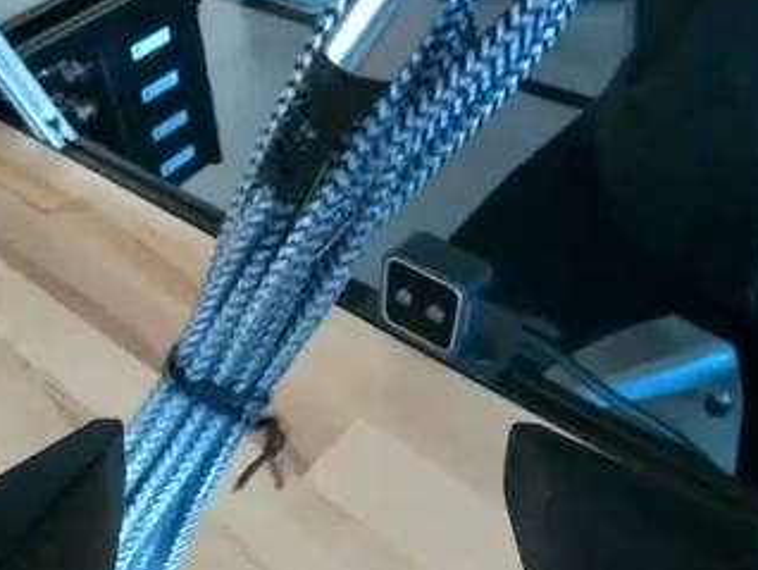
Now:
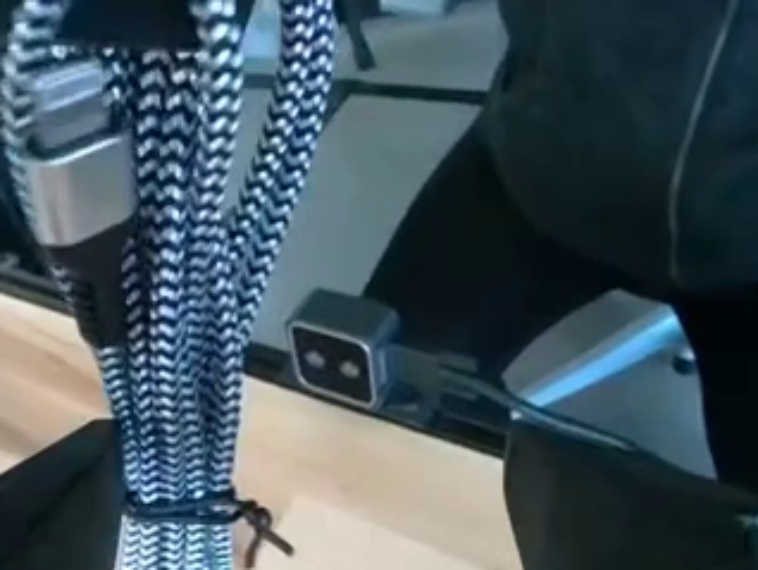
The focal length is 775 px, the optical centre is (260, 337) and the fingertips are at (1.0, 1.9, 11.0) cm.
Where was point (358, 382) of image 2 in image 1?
[440, 327]
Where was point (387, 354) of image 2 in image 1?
[475, 306]
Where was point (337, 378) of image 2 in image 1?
[420, 319]
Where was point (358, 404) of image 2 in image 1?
[434, 348]
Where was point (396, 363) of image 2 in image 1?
[481, 318]
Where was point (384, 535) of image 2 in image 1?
[435, 472]
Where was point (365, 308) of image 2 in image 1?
[465, 260]
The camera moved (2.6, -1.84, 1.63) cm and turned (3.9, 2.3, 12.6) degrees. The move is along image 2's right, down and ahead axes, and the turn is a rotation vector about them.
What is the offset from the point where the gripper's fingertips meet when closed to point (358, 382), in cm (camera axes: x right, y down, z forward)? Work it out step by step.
Same point in image 1: (440, 327)
Lens distortion: small
Corrected for the turn = (440, 327) rotated by (-3.9, -2.3, -12.6) degrees = (407, 344)
Disparity in x = 407 − 358 = 49 px
Pixels from centre = 407 − 260 = 147 px
Depth = (focal length × move right − pixels from centre × move ahead) / disparity = (775 × 2.6 − 147 × 1.63) / 49 = (2015 − 239.61) / 49 = 1775.39 / 49 = 36.2 cm
Right of the camera = (x − centre x) × depth / focal length = (358 − 260) × 36.2 / 775 = 4.6 cm
Down from the camera = (y − centre y) × depth / focal length = (382 − 337) × 36.2 / 775 = 2.1 cm
From the fingertips = (right, down, depth) − fingertips = (4.6, 2.1, 36.2) − (1.0, 1.9, 11.0) = (3.6, 0.2, 25.2) cm
Is that point where the fingertips would close? no
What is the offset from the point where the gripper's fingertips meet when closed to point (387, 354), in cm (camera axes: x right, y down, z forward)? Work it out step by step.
Same point in image 1: (475, 306)
Lens distortion: small
Corrected for the turn = (475, 306) rotated by (-3.9, -2.3, -12.6) degrees = (436, 316)
Disparity in x = 436 − 387 = 49 px
Pixels from centre = 436 − 260 = 176 px
Depth = (focal length × move right − pixels from centre × move ahead) / disparity = (775 × 2.6 − 176 × 1.63) / 49 = (2015 − 286.88) / 49 = 1728.12 / 49 = 35.3 cm
Right of the camera = (x − centre x) × depth / focal length = (387 − 260) × 35.3 / 775 = 5.8 cm
Down from the camera = (y − centre y) × depth / focal length = (354 − 337) × 35.3 / 775 = 0.8 cm
From the fingertips = (right, down, depth) − fingertips = (5.8, 0.8, 35.3) − (1.0, 1.9, 11.0) = (4.8, -1.1, 24.3) cm
Is that point where the fingertips would close? no
